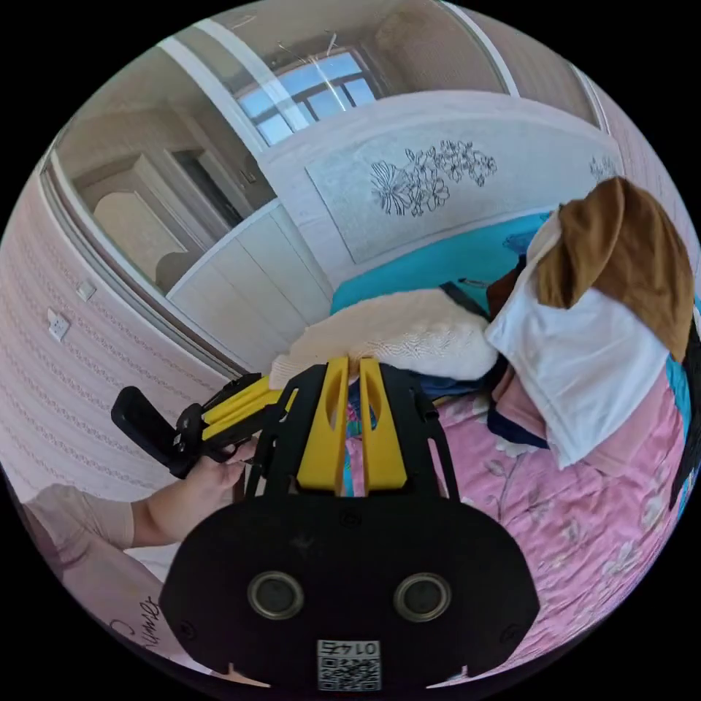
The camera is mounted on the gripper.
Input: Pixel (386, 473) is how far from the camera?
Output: 6.1 centimeters.
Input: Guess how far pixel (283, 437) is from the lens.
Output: 7.2 centimeters.
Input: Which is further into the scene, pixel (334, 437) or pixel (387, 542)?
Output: Pixel (334, 437).
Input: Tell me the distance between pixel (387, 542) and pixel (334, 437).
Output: 4.2 centimeters.
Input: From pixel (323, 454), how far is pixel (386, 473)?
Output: 2.3 centimeters.
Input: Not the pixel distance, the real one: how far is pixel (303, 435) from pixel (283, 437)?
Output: 0.8 centimeters.
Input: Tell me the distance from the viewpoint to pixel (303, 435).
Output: 7.3 centimeters.
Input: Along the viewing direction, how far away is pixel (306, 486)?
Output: 5.8 centimeters.
